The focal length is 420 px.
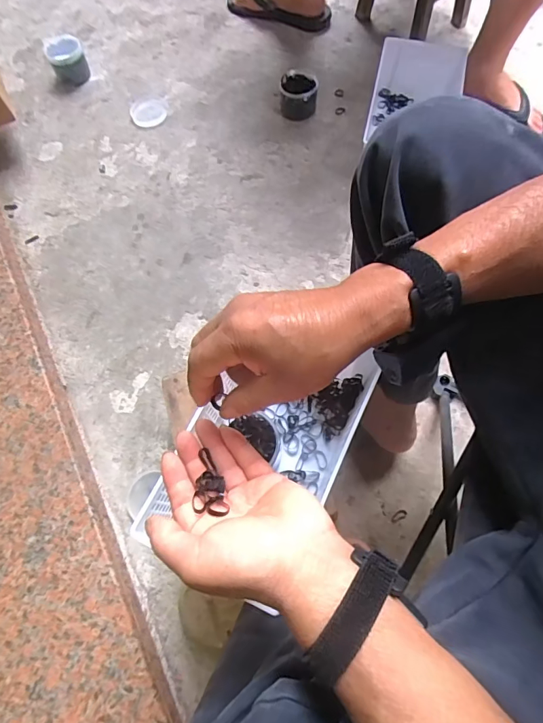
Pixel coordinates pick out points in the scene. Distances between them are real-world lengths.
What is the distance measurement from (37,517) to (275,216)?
0.685m

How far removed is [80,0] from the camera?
1.137 meters

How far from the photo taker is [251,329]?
0.265 meters

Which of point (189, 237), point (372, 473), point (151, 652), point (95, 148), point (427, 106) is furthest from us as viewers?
point (95, 148)

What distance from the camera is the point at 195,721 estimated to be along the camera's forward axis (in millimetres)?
323

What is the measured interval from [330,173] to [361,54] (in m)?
0.398

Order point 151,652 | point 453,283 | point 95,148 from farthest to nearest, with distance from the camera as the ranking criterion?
1. point 95,148
2. point 151,652
3. point 453,283

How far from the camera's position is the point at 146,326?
0.796 m

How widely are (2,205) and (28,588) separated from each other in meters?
0.771

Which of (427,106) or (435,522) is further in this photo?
(435,522)

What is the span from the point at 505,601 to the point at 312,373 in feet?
0.814

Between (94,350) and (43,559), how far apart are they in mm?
354

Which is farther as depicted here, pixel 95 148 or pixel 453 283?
pixel 95 148

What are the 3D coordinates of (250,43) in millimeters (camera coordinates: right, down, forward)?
(-51, -783, 1033)

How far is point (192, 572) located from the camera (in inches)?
10.01

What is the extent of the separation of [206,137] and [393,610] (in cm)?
98.1

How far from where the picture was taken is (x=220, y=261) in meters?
0.838

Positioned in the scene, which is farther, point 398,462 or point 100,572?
point 398,462

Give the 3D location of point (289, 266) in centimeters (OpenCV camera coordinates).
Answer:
(3.5, -18.7, 82.6)

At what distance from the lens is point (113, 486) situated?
69.1 centimetres

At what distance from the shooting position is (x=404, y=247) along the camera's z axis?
279 mm

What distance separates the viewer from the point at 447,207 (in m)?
0.326

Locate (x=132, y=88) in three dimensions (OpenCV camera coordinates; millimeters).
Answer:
(-337, -663, 1020)
